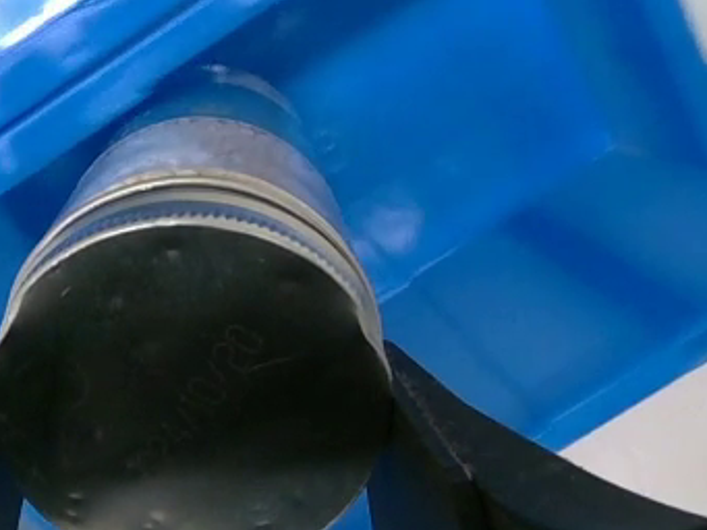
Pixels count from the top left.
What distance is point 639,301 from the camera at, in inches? 9.8 inches.
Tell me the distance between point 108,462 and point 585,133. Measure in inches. 10.0 inches.
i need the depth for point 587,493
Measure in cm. 8.2 centimeters.
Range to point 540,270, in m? 0.286 meters.
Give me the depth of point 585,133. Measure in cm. 32.1 centimeters.
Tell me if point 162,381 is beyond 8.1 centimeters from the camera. Yes.
